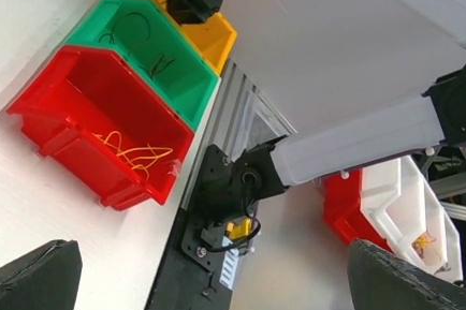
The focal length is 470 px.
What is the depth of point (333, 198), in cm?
95.3
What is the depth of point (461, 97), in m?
0.405
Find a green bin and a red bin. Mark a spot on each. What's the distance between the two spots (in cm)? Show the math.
Green bin: pixel (126, 27), depth ≈ 62.4 cm
Red bin: pixel (145, 139), depth ≈ 59.6 cm
Difference in the image plane ≈ 15.8 cm
Depth difference = 62.4 - 59.6 = 2.8 cm
Distance = √(difference in the image plane² + depth difference²) = √(15.8² + 2.8²) = 16.0 cm
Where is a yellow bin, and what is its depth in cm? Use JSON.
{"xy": [212, 35], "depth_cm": 72.7}
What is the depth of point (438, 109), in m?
0.421
